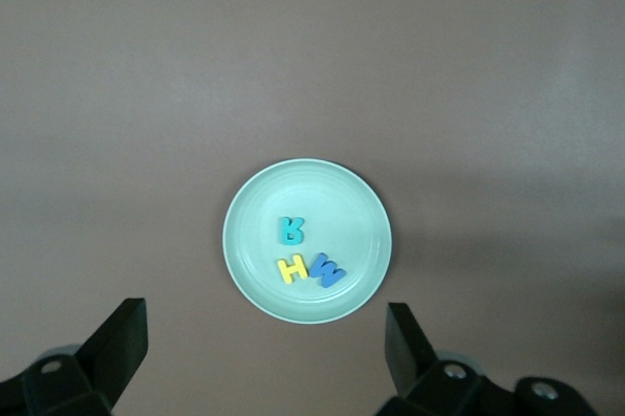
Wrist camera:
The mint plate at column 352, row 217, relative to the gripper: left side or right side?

right

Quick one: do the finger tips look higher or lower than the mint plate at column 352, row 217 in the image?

lower

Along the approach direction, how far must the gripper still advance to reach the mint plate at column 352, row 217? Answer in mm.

327 mm

